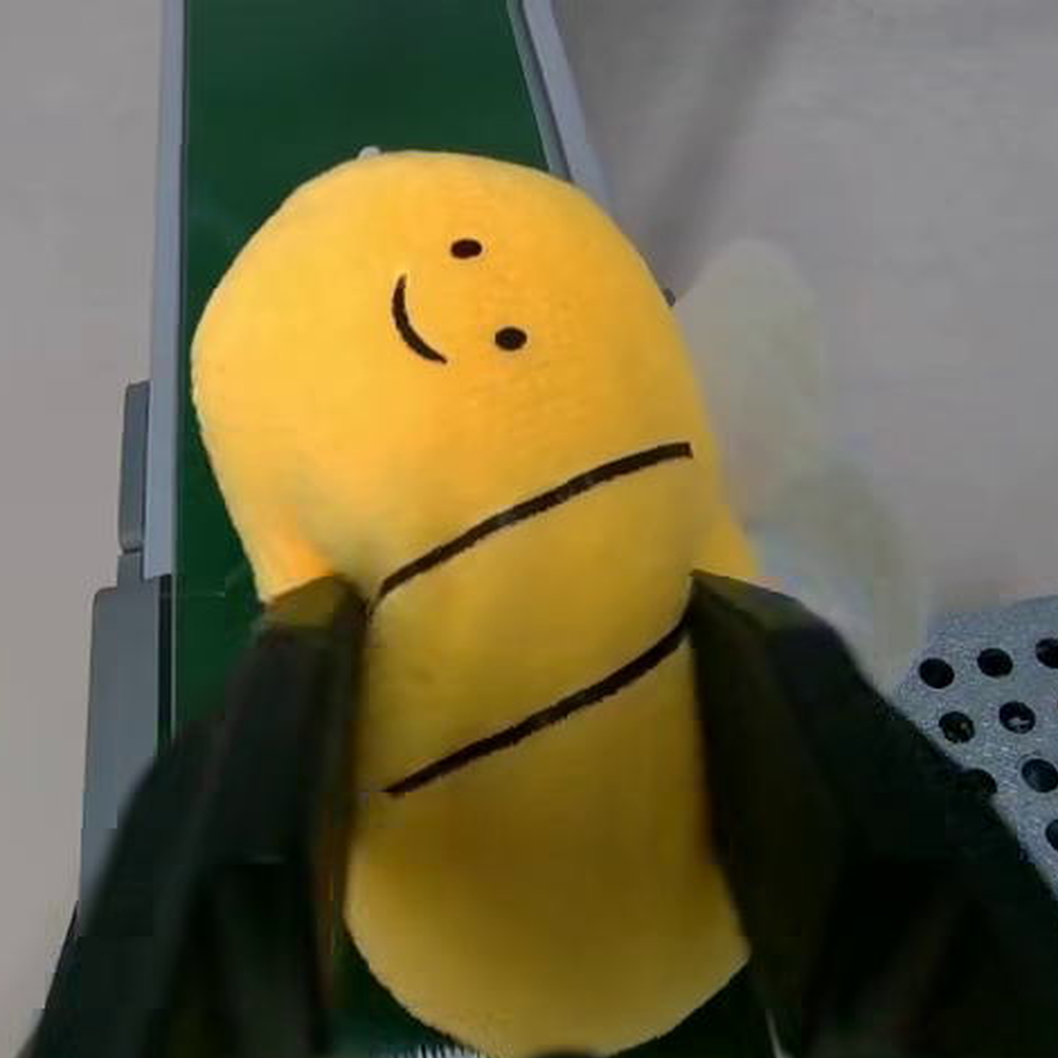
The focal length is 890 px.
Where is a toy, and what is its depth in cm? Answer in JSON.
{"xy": [453, 410], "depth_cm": 8.8}
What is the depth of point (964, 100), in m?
0.24
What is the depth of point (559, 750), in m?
0.09
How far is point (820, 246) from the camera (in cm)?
22.7
